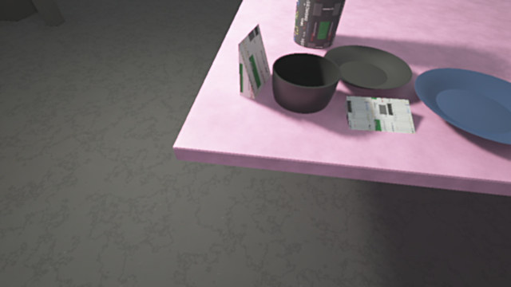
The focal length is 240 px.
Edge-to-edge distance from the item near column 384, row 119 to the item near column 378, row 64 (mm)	23
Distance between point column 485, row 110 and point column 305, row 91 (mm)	322
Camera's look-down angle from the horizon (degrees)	47
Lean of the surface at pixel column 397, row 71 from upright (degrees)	59
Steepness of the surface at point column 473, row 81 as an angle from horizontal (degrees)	26
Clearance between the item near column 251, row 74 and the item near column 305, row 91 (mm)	23
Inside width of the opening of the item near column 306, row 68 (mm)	107
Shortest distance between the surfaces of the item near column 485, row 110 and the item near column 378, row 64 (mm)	6
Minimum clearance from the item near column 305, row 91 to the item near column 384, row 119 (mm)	21
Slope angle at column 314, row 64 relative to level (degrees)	86
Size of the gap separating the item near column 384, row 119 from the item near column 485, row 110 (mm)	18
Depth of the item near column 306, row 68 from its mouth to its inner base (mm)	49
